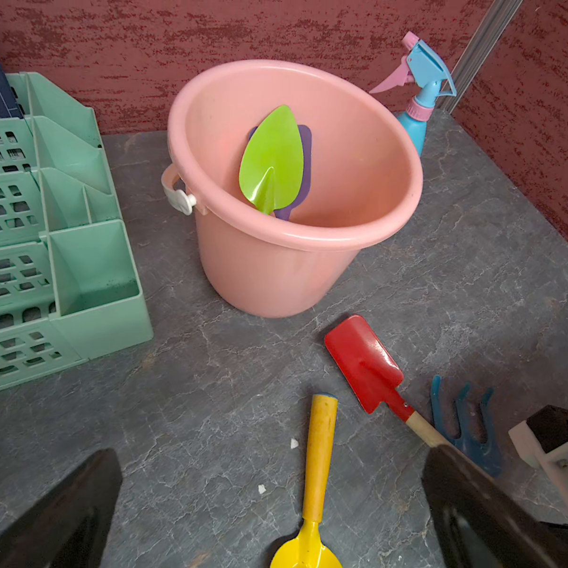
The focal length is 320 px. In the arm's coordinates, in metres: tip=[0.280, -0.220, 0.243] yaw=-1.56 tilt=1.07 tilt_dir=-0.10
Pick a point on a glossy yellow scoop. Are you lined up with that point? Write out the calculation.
Glossy yellow scoop: at (308, 549)
Going straight down, the gripper lands at: (221, 493)
Offset right in the picture: about 0.077 m
Offset up in the picture: about -0.039 m
Picture right, in the arm's axes = (cos(yaw), sin(yaw)) = (cos(-1.56), sin(-1.56)) = (0.011, -1.000)
Picture up, in the arm's axes = (-sin(yaw), cos(yaw)) = (1.000, 0.011)
Move = offset right * picture right + offset up * picture up = 0.077 * (0.011, -1.000) + (-0.039) * (1.000, 0.011) = (-0.038, -0.077) m
Goal = tip + move = (0.280, -0.220) + (-0.038, -0.077) = (0.242, -0.297) m
Distance to move = sqrt((-0.038)^2 + (-0.077)^2) = 0.086 m
Lined up (within 0.02 m)? 0.086 >= 0.02, so no
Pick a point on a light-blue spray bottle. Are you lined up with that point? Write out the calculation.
Light-blue spray bottle: at (422, 67)
Going straight down, the gripper lands at: (221, 493)
Offset right in the picture: about 0.190 m
Offset up in the picture: about 0.390 m
Picture right, in the arm's axes = (cos(yaw), sin(yaw)) = (cos(-1.56), sin(-1.56)) = (0.011, -1.000)
Picture up, in the arm's axes = (-sin(yaw), cos(yaw)) = (1.000, 0.011)
Move = offset right * picture right + offset up * picture up = 0.190 * (0.011, -1.000) + 0.390 * (1.000, 0.011) = (0.392, -0.186) m
Goal = tip + move = (0.280, -0.220) + (0.392, -0.186) = (0.672, -0.406) m
Distance to move = sqrt(0.392^2 + (-0.186)^2) = 0.434 m
Lined up (within 0.02 m)? 0.434 >= 0.02, so no
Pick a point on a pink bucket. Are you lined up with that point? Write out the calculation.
Pink bucket: at (273, 263)
Going straight down, the gripper lands at: (221, 493)
Offset right in the picture: about 0.023 m
Offset up in the picture: about 0.149 m
Picture right, in the arm's axes = (cos(yaw), sin(yaw)) = (cos(-1.56), sin(-1.56)) = (0.011, -1.000)
Picture up, in the arm's axes = (-sin(yaw), cos(yaw)) = (1.000, 0.011)
Move = offset right * picture right + offset up * picture up = 0.023 * (0.011, -1.000) + 0.149 * (1.000, 0.011) = (0.149, -0.021) m
Goal = tip + move = (0.280, -0.220) + (0.149, -0.021) = (0.429, -0.241) m
Distance to move = sqrt(0.149^2 + (-0.021)^2) = 0.150 m
Lined up (within 0.02 m)? 0.150 >= 0.02, so no
